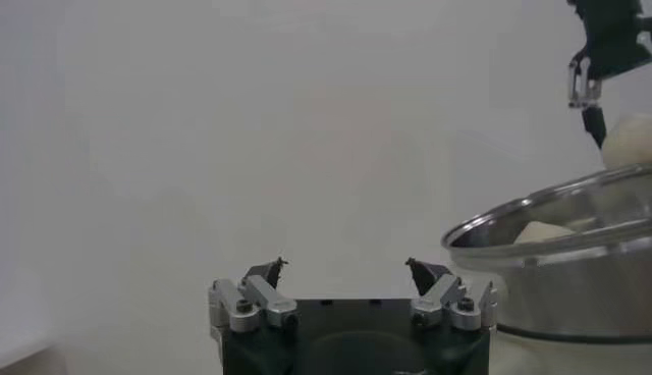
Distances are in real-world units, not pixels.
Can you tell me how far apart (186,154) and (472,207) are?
52.1 cm

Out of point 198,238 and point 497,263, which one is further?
point 198,238

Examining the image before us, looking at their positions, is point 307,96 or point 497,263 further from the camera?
point 307,96

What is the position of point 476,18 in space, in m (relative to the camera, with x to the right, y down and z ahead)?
(0.278, -0.317, 0.621)

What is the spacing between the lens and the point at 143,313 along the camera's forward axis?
23.26 inches

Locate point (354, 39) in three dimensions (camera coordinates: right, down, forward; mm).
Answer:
(48, -269, 603)

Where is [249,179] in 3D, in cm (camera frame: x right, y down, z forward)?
(-13.9, -1.6, 59.2)

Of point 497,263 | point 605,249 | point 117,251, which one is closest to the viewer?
point 605,249

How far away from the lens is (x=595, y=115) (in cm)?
37.9

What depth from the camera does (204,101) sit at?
23.36 inches

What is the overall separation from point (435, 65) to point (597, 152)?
0.346 metres

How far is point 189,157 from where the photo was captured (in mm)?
592

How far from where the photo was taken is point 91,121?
0.592m

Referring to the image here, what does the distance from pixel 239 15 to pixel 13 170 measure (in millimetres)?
489

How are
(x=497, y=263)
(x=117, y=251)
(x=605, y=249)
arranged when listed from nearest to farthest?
1. (x=605, y=249)
2. (x=497, y=263)
3. (x=117, y=251)

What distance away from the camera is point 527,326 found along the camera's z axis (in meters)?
0.264

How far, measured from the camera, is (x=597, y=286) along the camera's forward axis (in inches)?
8.94

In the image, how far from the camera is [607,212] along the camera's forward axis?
40.3 centimetres

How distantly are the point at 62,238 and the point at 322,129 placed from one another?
1.648 feet

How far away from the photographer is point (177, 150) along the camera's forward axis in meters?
0.592

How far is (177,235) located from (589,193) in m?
0.624

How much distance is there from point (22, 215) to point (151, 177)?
0.791ft

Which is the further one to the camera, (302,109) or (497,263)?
(302,109)
